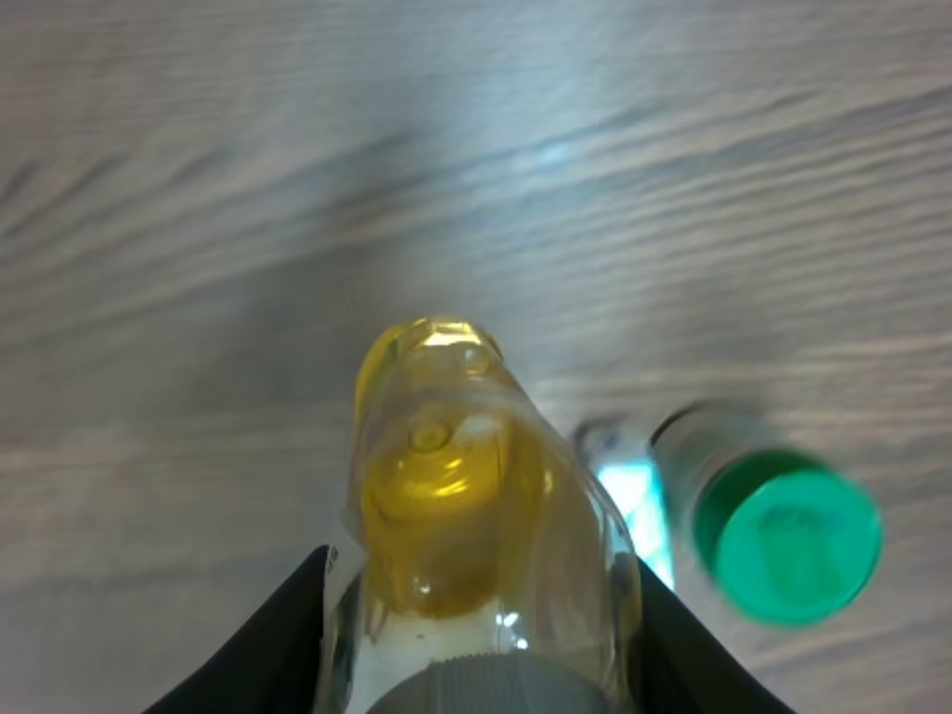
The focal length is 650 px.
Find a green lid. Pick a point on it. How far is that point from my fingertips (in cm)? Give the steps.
Where the fingertips would meet: at (467, 586), depth: about 9.5 cm
Green lid: at (786, 516), depth: about 23.9 cm
Ahead = object depth - fingertip depth = 23.9 - 9.5 = 14.4 cm
Right of the fingertips: about 11.7 cm
Down from the fingertips: about 2.5 cm
Distance = sqrt(ahead^2 + right^2 + down^2) = sqrt(14.4^2 + 11.7^2 + 2.5^2) = 18.7 cm
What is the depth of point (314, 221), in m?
0.284
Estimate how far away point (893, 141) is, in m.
0.293
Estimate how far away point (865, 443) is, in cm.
32.8
